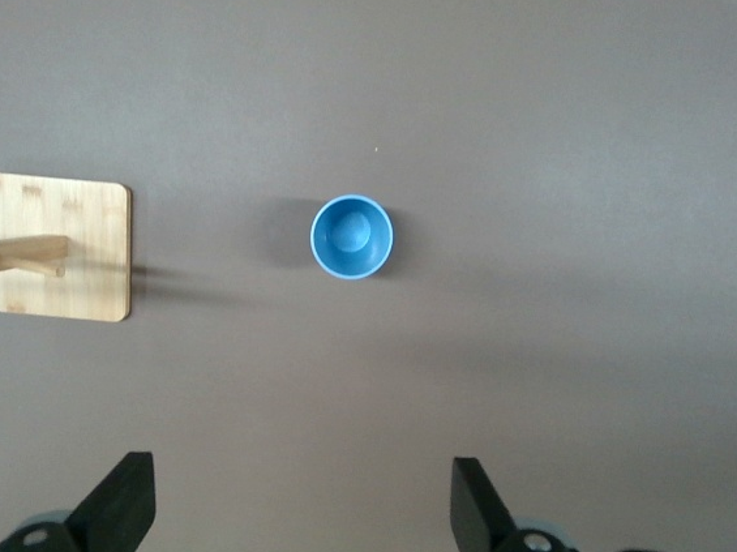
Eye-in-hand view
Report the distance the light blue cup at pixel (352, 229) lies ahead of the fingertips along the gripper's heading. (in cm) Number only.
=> 42.4
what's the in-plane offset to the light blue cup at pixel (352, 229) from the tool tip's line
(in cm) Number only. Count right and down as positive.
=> (2.9, -10.0)
